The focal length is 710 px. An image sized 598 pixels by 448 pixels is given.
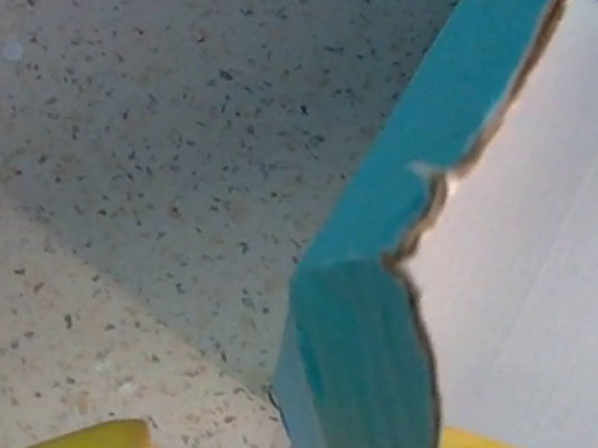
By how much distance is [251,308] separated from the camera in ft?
0.737

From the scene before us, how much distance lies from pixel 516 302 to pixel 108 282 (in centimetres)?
13.2

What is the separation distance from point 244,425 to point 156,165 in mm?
87

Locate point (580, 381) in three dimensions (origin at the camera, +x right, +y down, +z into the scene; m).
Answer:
(0.090, 0.050, 0.233)

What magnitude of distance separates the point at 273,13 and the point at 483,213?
0.102 metres

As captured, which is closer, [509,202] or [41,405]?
[41,405]

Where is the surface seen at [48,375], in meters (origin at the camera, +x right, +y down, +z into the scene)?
(-0.075, 0.045, 0.211)

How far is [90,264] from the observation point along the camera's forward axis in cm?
22.1

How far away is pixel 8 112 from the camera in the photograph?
0.231 meters

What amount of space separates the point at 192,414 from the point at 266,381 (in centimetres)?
2.4

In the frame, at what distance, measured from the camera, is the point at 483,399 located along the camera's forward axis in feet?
0.745

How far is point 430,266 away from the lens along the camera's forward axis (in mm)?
236

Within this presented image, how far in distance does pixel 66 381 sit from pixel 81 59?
0.351ft

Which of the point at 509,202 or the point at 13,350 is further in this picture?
the point at 509,202

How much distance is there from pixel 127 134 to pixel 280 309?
7.7cm

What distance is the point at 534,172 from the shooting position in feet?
0.822

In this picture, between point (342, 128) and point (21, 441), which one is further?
point (342, 128)

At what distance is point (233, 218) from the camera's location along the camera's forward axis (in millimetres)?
232

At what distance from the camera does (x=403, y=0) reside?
0.262 metres

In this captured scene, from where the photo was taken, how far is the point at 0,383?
209 millimetres

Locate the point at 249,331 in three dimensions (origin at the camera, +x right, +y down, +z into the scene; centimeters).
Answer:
(-1.5, 3.3, 22.3)
